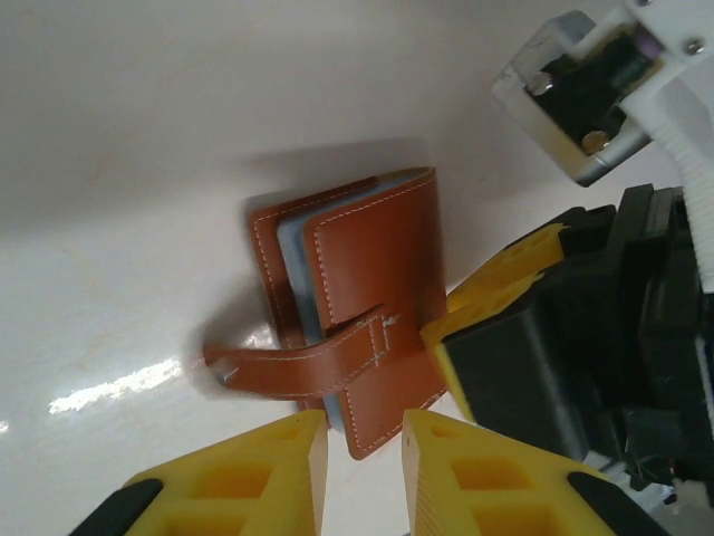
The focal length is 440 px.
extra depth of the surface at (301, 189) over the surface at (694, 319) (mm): 77
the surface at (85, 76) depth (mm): 132
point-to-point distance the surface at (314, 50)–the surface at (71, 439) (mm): 166
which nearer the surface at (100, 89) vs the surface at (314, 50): surface at (100, 89)
